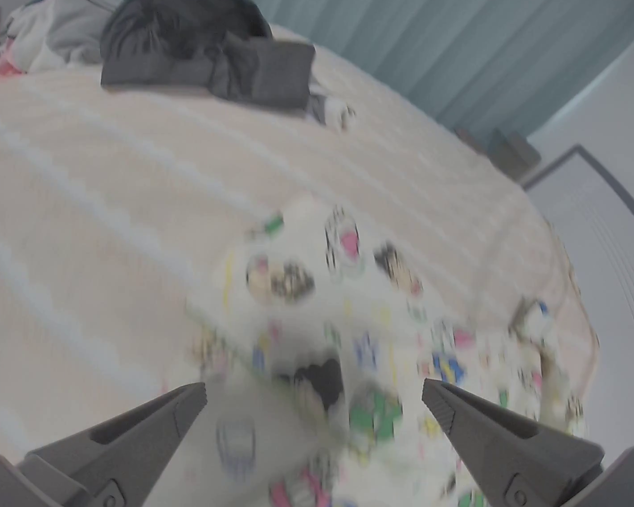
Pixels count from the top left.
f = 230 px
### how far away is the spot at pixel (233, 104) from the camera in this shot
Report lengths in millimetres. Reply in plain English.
The spot at pixel (233, 104) sits about 269 mm away.

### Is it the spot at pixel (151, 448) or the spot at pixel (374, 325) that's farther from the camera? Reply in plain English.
The spot at pixel (374, 325) is further away.

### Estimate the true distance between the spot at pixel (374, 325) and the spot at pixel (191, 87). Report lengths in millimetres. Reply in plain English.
Straight line: 350 mm.

